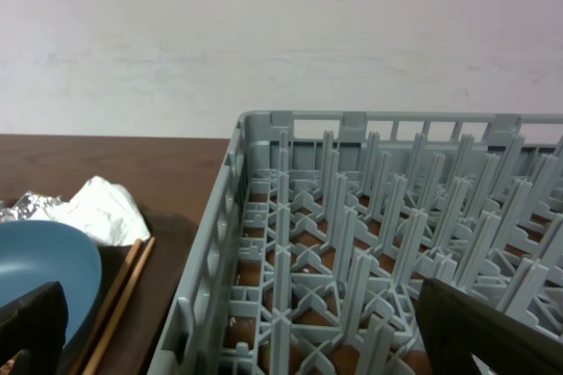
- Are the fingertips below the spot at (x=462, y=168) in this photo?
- yes
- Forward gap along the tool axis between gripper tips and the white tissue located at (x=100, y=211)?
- about 26 cm
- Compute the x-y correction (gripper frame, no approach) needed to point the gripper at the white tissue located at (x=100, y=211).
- left 16 cm; down 11 cm
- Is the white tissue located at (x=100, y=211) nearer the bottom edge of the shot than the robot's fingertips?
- no
